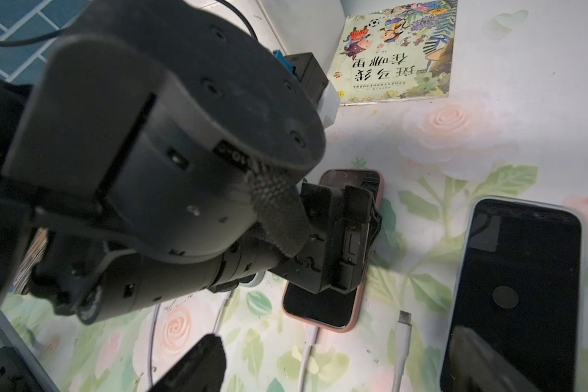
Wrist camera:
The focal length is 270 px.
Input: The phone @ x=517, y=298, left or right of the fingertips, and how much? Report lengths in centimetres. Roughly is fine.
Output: Right: 13cm.
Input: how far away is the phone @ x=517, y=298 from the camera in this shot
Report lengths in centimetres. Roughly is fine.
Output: Around 19cm.
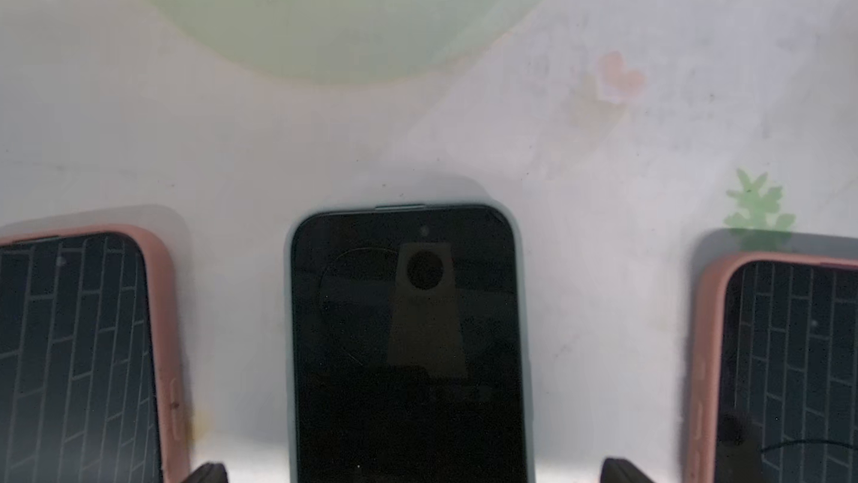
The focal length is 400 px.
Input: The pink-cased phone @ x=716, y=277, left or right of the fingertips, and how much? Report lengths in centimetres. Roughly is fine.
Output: Right: 9cm.
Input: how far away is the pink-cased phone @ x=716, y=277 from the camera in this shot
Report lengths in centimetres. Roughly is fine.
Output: Around 13cm.
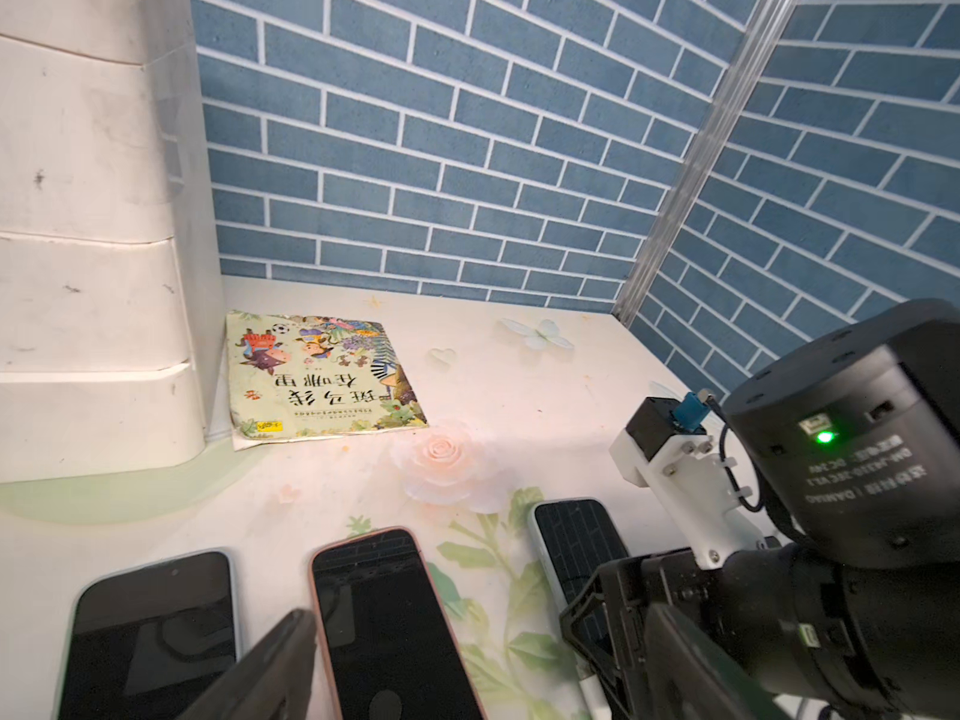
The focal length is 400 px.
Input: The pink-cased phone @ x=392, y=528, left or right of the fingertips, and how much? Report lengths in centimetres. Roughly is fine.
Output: Left: 6cm.
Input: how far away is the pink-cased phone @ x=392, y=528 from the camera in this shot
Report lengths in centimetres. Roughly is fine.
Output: Around 29cm.
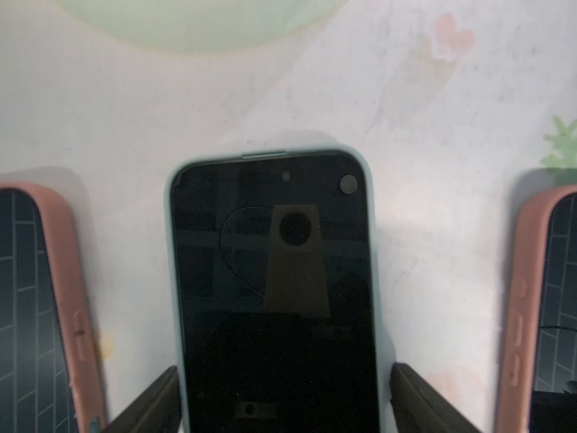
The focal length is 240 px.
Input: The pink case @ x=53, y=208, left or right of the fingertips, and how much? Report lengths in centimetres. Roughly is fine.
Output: Left: 9cm.
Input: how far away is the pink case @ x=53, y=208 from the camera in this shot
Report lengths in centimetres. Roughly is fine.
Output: Around 9cm.
